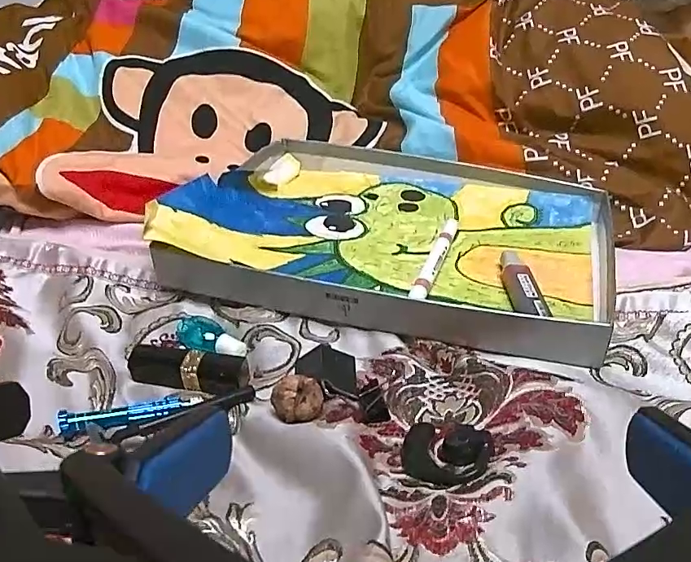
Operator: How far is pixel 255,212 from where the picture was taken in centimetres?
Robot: 58.9 cm
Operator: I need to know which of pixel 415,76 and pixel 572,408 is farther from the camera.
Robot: Pixel 415,76
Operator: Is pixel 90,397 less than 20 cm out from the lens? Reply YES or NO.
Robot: NO
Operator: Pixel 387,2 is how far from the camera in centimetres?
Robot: 79.9 cm
